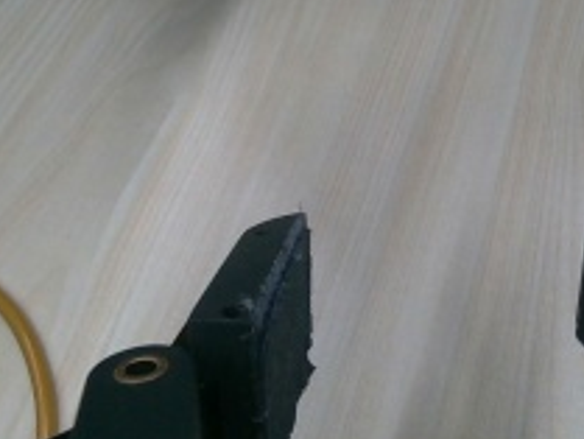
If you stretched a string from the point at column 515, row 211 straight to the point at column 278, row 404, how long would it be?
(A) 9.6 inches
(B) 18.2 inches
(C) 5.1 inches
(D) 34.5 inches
C
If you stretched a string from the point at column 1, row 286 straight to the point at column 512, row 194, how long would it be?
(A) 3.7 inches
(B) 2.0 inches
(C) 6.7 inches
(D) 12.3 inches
C
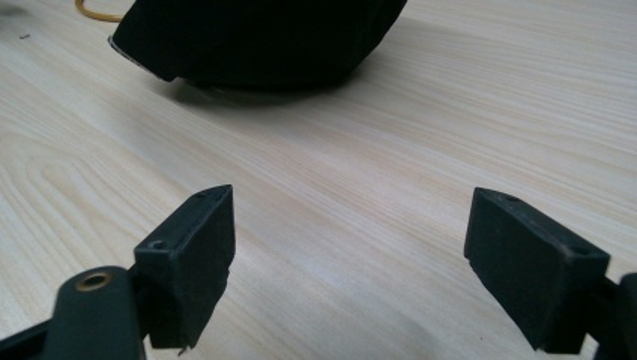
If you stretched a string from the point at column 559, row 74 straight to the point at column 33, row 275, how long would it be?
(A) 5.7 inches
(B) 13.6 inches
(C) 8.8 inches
B
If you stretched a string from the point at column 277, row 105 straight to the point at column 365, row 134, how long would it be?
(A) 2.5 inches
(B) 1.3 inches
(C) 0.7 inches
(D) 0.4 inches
A
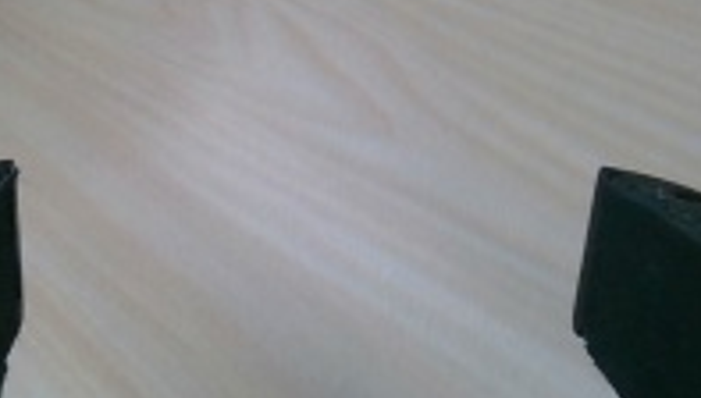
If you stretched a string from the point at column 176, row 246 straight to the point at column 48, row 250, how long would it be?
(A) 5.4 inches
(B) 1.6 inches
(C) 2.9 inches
B
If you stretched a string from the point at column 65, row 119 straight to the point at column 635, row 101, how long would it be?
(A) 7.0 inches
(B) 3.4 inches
A
